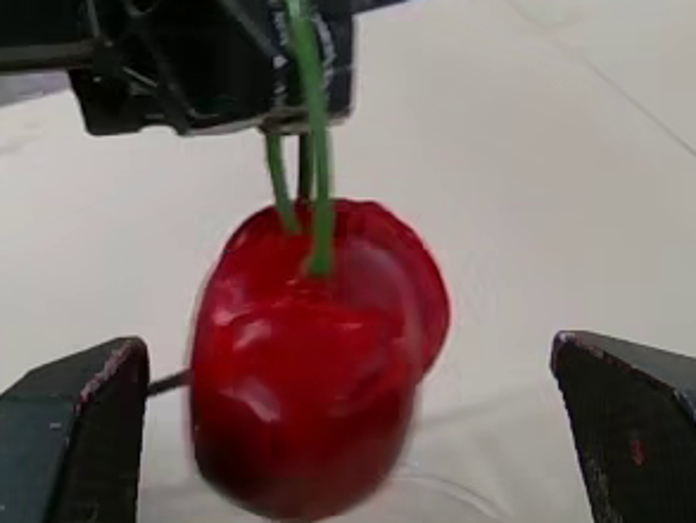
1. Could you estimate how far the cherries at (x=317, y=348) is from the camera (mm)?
91 millimetres
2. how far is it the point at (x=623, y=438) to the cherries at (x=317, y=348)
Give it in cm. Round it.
3 centimetres
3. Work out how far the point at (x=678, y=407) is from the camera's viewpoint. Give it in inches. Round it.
3 inches
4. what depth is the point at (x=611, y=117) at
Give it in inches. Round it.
21 inches
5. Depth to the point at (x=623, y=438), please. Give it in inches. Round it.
3 inches
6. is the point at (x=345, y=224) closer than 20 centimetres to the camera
yes
